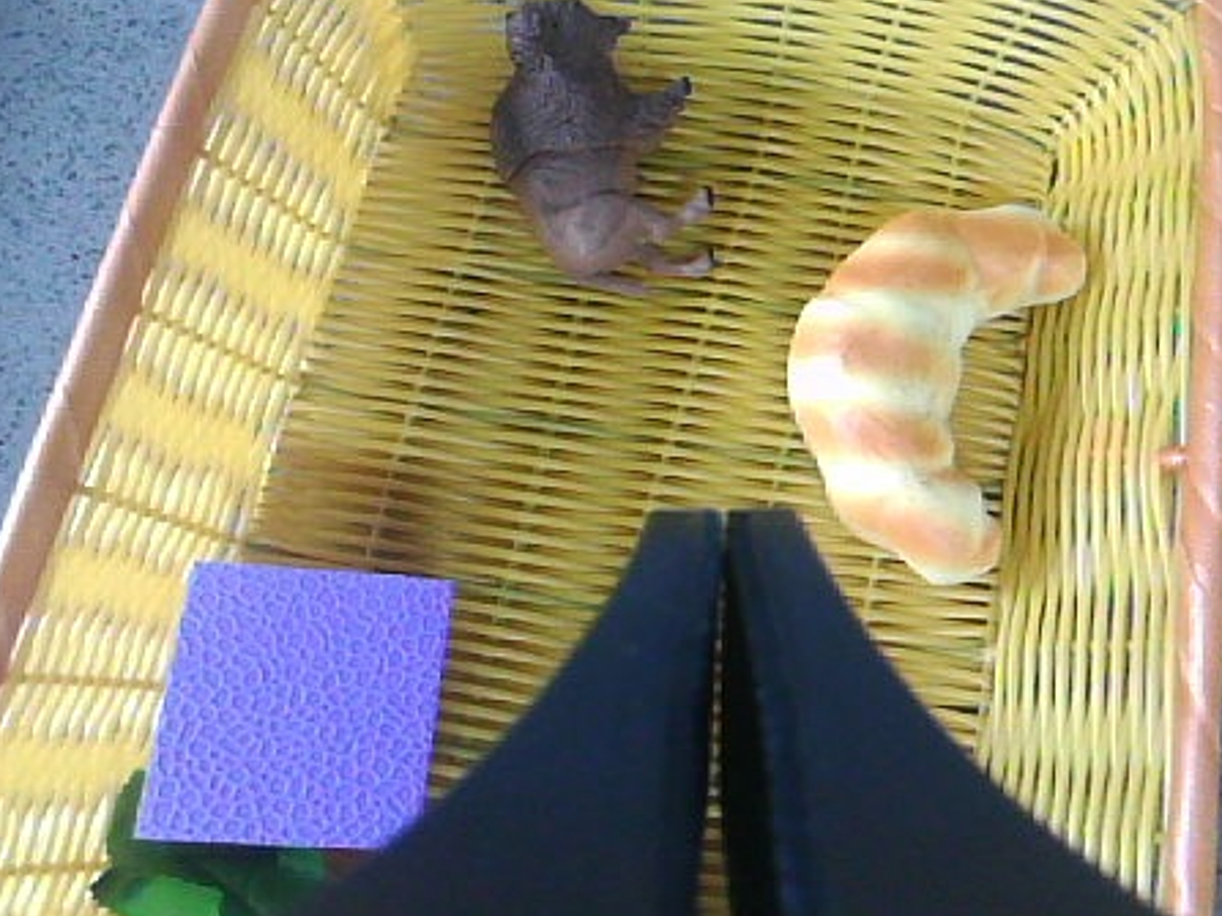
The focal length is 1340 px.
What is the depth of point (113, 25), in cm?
45.2
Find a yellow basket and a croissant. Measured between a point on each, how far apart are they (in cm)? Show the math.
Yellow basket: pixel (337, 365), depth ≈ 39.8 cm
Croissant: pixel (878, 340), depth ≈ 36.9 cm
Offset across the image ≈ 15.7 cm
Depth offset = 39.8 - 36.9 = 2.9 cm
Distance = √(offset across the image² + depth offset²) = √(15.7² + 2.9²) = 16.0 cm
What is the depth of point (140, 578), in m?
0.34
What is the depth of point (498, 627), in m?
0.38
